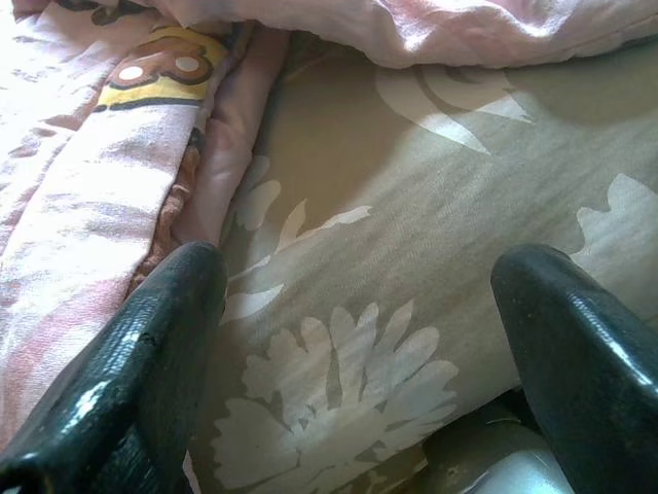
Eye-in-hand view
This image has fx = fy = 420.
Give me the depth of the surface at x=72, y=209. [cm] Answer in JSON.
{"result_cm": 14.2}

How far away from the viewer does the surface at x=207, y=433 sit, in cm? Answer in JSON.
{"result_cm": 17.2}

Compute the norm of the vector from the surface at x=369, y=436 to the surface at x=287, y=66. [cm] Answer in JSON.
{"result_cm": 18.7}

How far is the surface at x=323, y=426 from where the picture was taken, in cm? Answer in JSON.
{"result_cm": 17.0}

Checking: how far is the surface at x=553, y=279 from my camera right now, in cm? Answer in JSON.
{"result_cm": 7.8}

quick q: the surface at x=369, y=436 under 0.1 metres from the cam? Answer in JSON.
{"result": false}

